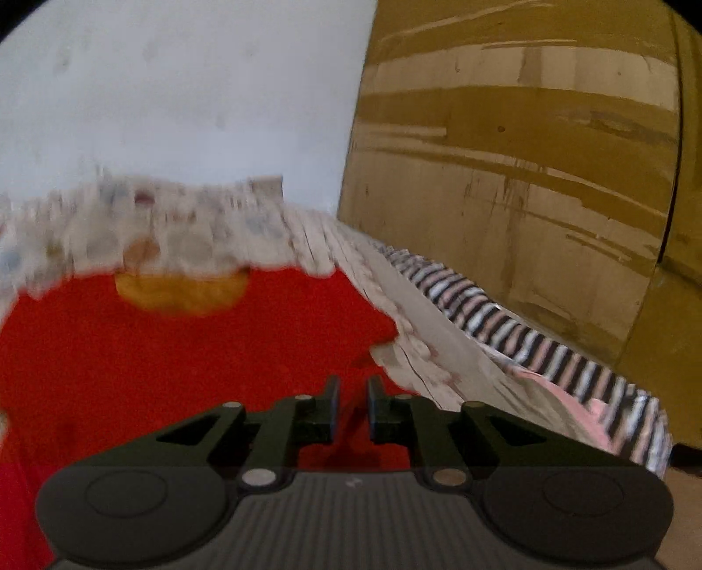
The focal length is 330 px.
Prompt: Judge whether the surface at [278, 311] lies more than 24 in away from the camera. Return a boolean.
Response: False

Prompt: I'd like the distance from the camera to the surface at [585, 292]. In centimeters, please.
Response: 61.9 cm.

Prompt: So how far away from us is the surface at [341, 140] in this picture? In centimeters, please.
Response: 140.4 cm.

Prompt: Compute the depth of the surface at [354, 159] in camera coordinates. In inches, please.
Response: 55.1 in.

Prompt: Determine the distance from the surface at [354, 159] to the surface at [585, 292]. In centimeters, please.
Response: 114.3 cm.

